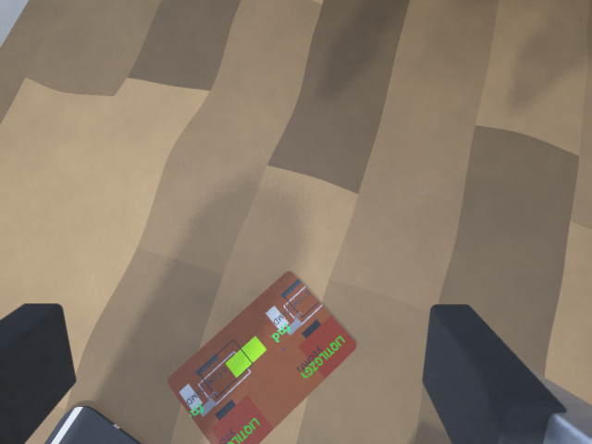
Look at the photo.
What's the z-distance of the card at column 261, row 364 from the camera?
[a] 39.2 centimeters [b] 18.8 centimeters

b

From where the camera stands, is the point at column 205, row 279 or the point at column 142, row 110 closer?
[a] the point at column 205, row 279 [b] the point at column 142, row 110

a

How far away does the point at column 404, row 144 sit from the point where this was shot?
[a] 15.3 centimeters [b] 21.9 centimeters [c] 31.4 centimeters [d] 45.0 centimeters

b

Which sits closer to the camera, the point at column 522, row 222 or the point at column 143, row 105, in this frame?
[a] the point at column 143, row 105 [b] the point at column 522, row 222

b

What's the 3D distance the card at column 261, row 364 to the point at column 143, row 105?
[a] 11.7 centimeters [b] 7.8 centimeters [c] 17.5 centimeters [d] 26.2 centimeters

c

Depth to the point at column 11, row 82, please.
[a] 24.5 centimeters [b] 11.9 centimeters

a

